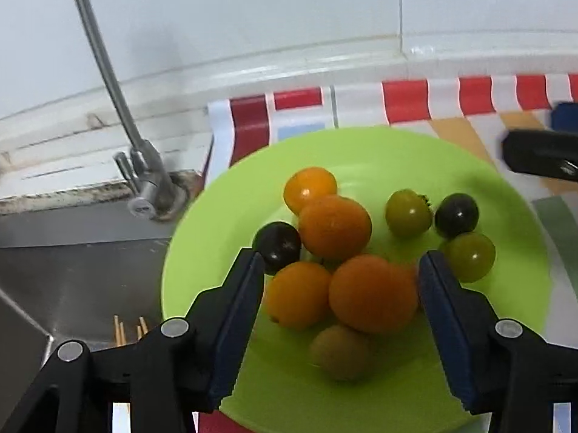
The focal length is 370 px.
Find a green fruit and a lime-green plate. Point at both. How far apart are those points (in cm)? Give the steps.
Green fruit: pixel (406, 209), depth ≈ 20.2 cm
Lime-green plate: pixel (282, 398), depth ≈ 14.3 cm
Offset across the image ≈ 10.2 cm
Depth offset = 20.2 − 14.3 = 5.9 cm
Straight-line distance = √(offset across the image² + depth offset²) = √(10.2² + 5.9²) = 11.8 cm
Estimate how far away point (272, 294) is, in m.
0.171
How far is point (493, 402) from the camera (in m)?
0.063
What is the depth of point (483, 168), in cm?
24.0
